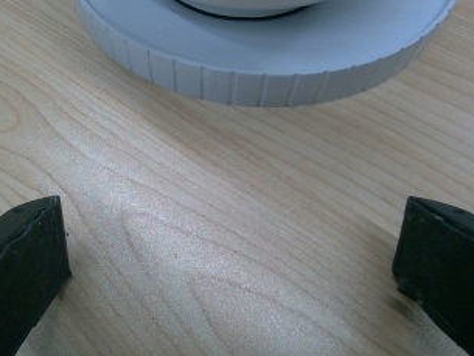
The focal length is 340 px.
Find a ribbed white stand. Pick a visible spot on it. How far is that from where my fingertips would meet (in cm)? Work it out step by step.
Where the fingertips would meet: at (226, 206), depth ≈ 11.2 cm
Ribbed white stand: at (306, 58), depth ≈ 11.4 cm
Forward = object depth - fingertip depth = 11.4 - 11.2 = 0.2 cm
Right of the fingertips ≈ 2.7 cm
Down from the fingertips ≈ -5.0 cm
Total distance = √(forward² + right² + down²) = √(0.2² + 2.7² + (-5.0)²) = 5.7 cm
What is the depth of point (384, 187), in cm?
10.7
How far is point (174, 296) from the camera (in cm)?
9.2
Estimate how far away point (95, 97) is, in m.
0.124
